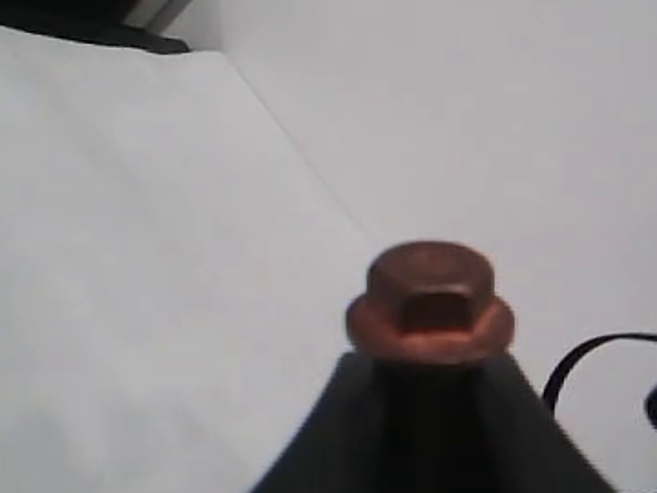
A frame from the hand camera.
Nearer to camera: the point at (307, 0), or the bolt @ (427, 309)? the bolt @ (427, 309)
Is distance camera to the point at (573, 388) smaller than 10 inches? nope
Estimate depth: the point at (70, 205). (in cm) 54.1 centimeters
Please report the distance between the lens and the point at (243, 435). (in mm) 514 millimeters
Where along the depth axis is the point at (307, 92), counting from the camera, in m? 0.819 meters
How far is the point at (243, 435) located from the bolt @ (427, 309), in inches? 16.8 inches
